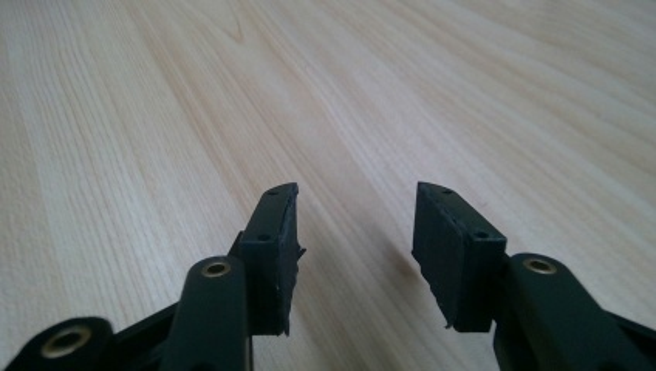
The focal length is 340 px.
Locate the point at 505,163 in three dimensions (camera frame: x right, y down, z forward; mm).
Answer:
(68, -9, 128)

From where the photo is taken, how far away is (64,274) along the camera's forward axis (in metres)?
0.11

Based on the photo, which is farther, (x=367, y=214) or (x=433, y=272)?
(x=367, y=214)

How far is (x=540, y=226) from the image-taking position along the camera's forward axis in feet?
0.38

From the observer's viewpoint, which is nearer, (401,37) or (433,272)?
(433,272)

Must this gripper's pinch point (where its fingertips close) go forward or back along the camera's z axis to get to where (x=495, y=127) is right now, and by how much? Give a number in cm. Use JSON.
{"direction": "forward", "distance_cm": 2.5}

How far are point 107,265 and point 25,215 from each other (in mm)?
39

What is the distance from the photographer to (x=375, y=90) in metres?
0.15

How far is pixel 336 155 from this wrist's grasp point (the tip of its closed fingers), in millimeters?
26

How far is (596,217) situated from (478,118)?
5.5cm

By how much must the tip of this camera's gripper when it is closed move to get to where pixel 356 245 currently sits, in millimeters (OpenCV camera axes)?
(1, 13, 0)

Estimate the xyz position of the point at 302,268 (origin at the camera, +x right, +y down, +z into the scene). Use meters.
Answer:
(-0.008, 0.027, 0.108)

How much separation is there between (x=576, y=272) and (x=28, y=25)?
264mm

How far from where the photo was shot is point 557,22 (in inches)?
6.82

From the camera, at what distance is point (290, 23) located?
0.560 ft

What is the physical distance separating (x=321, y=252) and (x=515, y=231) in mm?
67

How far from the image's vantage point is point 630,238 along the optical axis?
113 millimetres

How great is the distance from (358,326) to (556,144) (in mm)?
106

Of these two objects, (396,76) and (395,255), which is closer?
(395,255)

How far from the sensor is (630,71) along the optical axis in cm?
15.5

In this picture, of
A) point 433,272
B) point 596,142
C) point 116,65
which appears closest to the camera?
point 433,272

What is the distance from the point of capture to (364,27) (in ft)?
0.56

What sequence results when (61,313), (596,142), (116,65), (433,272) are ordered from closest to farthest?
(433,272) → (61,313) → (596,142) → (116,65)

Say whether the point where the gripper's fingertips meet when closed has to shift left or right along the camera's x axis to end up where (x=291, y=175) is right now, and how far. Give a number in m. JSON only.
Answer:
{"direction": "left", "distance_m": 0.022}

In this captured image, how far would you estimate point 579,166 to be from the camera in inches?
5.04

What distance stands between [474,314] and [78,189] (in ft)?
0.44

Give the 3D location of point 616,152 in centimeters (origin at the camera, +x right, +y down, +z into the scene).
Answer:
(11.4, -1.3, 13.1)
